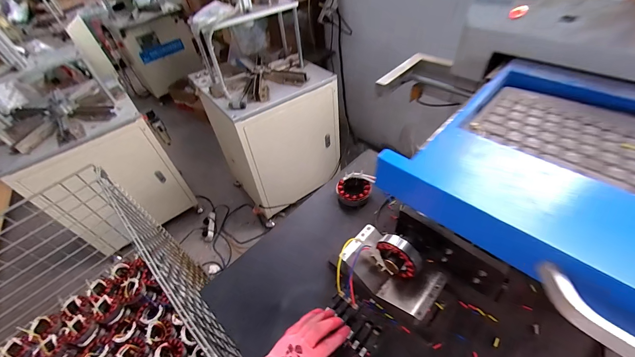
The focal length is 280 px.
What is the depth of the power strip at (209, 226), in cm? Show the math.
Edge pixels: (211, 211), (207, 241)
Physical span ≈ 18.4 cm
Span in pixels = √((211 - 207)² + (241 - 211)²) = 30 px
Distance from the camera = focal length · physical span / span in pixels = 280 · 18.4 / 30 = 171.7 cm
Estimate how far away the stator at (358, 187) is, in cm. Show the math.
Edge pixels: (335, 188), (372, 188)
Physical span ≈ 9.5 cm
Span in pixels = 372 - 335 = 37 px
Distance from the camera = focal length · physical span / span in pixels = 280 · 9.5 / 37 = 71.9 cm
